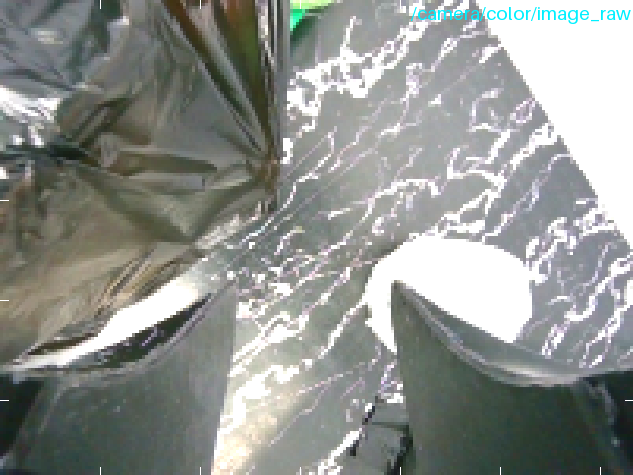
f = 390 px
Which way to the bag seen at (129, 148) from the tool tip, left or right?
left

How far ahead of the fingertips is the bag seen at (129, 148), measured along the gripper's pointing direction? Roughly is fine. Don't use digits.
twenty-two millimetres

